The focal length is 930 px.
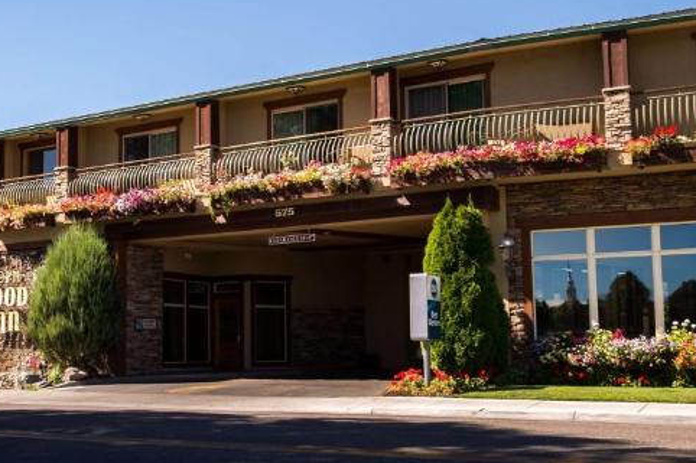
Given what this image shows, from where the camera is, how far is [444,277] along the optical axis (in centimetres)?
1925

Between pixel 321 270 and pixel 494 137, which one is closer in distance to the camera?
pixel 494 137

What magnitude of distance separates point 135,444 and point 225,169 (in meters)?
13.9

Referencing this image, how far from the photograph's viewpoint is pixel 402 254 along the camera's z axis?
2868cm

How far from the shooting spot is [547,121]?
2095 cm

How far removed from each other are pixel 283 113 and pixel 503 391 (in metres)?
10.2

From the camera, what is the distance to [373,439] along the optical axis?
1091cm

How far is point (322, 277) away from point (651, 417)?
16537 mm

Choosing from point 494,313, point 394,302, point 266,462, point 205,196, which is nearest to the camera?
point 266,462

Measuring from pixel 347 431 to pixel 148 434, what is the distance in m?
2.51

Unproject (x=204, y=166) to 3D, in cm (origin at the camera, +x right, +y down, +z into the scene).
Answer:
(-369, -166, 2364)

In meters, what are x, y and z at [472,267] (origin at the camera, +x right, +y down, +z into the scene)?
(2.48, 0.73, 19.13)

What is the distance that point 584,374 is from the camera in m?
19.2

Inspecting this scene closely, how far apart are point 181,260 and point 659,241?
13.5 m

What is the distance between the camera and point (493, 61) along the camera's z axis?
71.3 ft

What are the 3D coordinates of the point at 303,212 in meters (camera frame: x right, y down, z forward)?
(-1.08, -0.45, 22.37)

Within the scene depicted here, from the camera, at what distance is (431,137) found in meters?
21.9

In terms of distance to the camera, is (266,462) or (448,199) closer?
(266,462)

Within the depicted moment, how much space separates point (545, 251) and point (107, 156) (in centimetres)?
1342

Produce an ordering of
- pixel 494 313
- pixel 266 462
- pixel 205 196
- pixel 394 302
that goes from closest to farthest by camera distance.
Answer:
pixel 266 462 < pixel 494 313 < pixel 205 196 < pixel 394 302

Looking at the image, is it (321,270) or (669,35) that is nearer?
(669,35)

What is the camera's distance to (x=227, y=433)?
1173cm

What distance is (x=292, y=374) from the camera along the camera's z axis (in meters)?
26.2
